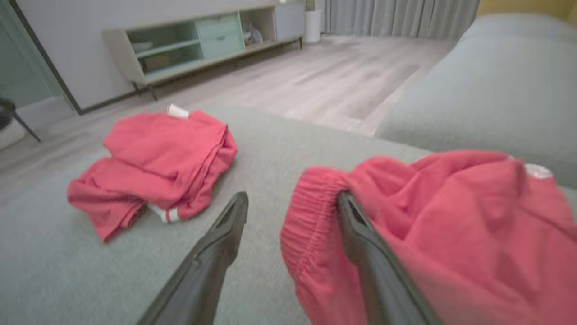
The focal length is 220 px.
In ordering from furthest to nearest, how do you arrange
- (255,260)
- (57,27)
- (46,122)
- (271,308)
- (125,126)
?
(46,122), (57,27), (125,126), (255,260), (271,308)

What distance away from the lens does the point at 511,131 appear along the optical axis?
0.37 meters

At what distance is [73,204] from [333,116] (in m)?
1.17

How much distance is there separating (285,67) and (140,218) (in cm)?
218.5

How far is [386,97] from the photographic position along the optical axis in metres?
1.36

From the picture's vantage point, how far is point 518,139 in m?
0.36

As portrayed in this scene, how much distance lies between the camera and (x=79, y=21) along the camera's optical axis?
1389 millimetres

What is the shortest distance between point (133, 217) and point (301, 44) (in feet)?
9.86

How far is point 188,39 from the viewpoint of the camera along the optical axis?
180.3 cm

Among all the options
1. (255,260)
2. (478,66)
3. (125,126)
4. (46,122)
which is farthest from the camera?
(46,122)

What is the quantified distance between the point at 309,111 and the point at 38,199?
1.18 m

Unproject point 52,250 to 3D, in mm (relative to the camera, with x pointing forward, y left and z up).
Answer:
(226, 253, -75)

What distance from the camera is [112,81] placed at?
1670 mm

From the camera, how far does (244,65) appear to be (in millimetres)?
2301

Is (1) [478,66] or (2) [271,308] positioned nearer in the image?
(2) [271,308]

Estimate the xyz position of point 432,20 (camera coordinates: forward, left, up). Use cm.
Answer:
(256.0, -171.8, 191.0)

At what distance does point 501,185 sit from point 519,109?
0.41 metres

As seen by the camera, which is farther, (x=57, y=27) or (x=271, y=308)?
(x=57, y=27)

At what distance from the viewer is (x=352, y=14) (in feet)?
9.95

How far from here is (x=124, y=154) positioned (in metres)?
0.26

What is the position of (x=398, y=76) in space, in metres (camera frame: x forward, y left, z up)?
(1.624, -0.808, 0.766)

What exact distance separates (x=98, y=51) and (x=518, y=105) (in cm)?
227.3
